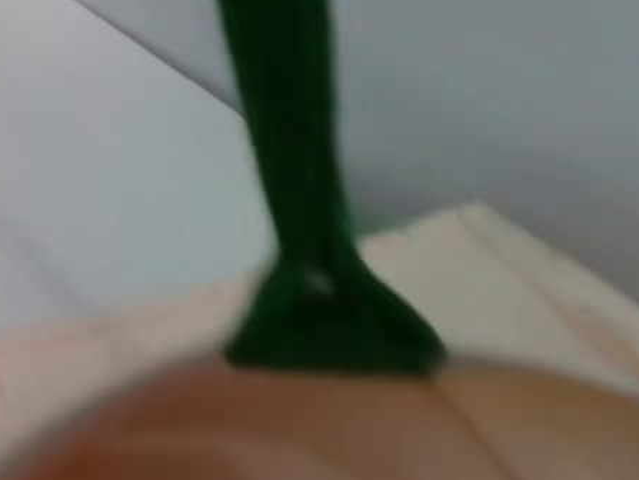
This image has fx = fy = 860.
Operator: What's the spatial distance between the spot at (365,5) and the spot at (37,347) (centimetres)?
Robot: 20.0 centimetres
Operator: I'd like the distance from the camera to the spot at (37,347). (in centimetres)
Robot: 35.6 centimetres
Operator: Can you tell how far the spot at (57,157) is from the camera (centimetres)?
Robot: 45.9 centimetres
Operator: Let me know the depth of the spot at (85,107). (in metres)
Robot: 0.491 metres
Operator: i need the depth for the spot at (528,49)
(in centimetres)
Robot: 31.9 centimetres
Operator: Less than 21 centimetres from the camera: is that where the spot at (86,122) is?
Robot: no
